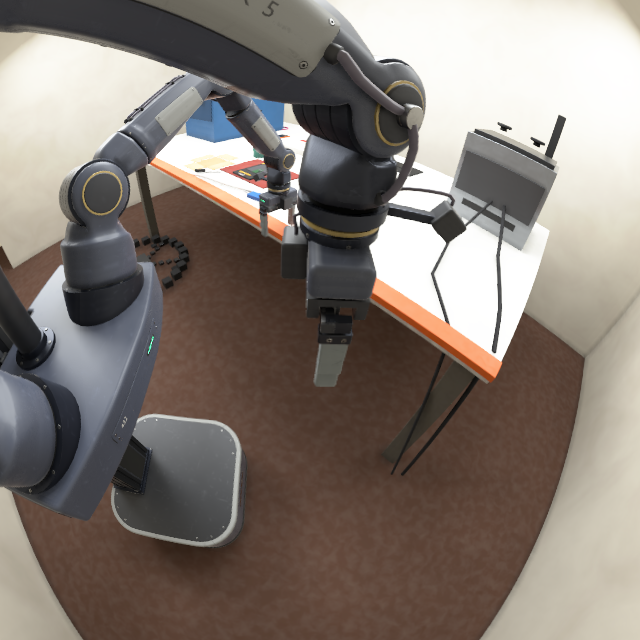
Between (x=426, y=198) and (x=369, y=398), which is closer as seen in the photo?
(x=426, y=198)

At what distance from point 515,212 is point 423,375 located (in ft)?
3.173

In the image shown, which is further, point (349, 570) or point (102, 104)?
point (102, 104)

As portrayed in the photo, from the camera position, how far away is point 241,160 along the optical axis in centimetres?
144.2

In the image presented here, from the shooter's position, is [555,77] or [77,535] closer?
[77,535]

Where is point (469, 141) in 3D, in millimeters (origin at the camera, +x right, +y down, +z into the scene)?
(610, -729, 996)

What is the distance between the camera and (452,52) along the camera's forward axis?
1380 mm

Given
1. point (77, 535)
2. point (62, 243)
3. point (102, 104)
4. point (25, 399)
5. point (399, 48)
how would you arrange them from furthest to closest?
point (102, 104) > point (399, 48) > point (77, 535) > point (62, 243) > point (25, 399)

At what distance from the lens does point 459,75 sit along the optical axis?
1463 mm

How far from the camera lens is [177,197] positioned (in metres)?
2.813

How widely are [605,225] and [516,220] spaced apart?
1090mm

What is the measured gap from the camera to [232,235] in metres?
2.349

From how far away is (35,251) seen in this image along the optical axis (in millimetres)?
2027

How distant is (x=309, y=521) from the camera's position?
1.044 meters

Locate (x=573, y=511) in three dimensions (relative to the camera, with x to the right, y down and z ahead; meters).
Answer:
(1.151, 0.869, 0.848)

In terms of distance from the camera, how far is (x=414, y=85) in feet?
0.436

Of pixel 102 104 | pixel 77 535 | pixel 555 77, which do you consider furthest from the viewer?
pixel 102 104

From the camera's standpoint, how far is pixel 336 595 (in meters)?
0.832

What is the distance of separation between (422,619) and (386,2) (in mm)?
3649

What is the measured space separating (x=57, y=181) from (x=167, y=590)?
3.174 meters

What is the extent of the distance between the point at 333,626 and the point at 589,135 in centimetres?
280.1

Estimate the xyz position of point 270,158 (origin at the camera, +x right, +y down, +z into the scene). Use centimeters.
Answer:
(-13.1, -42.7, 72.5)

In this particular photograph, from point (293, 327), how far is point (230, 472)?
0.957 meters
